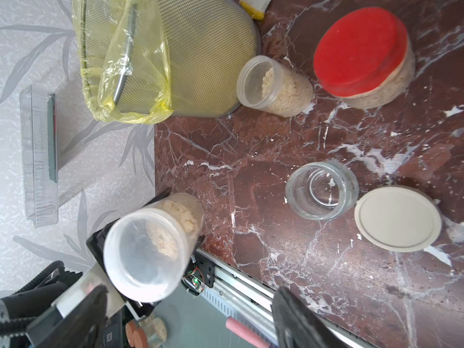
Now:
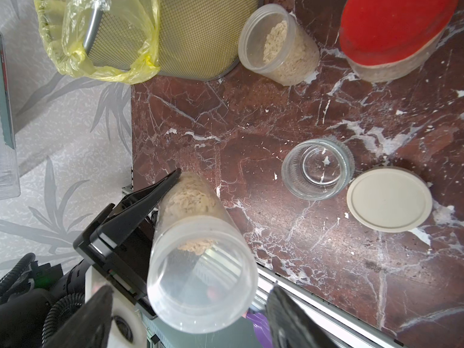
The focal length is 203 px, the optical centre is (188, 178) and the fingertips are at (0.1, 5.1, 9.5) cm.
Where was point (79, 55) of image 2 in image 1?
[110, 106]
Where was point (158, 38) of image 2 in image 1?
[170, 88]
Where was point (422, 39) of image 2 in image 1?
[383, 72]
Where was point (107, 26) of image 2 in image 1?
[130, 84]
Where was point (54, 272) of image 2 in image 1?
[76, 277]
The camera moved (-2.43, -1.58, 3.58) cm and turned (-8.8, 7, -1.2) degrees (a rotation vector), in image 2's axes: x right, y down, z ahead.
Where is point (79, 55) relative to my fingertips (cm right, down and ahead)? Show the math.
Match in image 1: (110, 106)
Lens distortion: small
Corrected for the turn = (110, 106) rotated by (8.8, -7, 1.2) degrees = (75, 61)
Disparity in y = 61 − 55 = 6 px, too small to triangulate
Estimated depth ≈ 22.2 cm
Right of the camera ≈ -11.8 cm
Down from the camera ≈ -12.6 cm
Offset = (right, down, depth) − fingertips = (-11.8, -12.6, 22.2) − (0.1, 5.1, 9.5) = (-11.9, -17.7, 12.7) cm
Is that point where the fingertips would close? no
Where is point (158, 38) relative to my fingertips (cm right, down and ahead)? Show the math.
Match in image 1: (170, 88)
Lens distortion: small
Corrected for the turn = (170, 88) rotated by (8.8, -7, 1.2) degrees = (144, 45)
Disparity in x = 144 − 158 = -14 px
Pixels from centre = 144 − 188 = -44 px
Depth = (focal length × move right − pixels from centre × move ahead) ÷ disparity = (203 × (-2.43) − (-44) × 3.58) ÷ (-14) = (-493.29 − (-157.52)) ÷ (-14) = -335.77 ÷ (-14) = 24.0 cm
Right of the camera ≈ -3.5 cm
Down from the camera ≈ -15.5 cm
Offset = (right, down, depth) − fingertips = (-3.5, -15.5, 24.0) − (0.1, 5.1, 9.5) = (-3.6, -20.6, 14.5) cm
Is that point where the fingertips would close? no
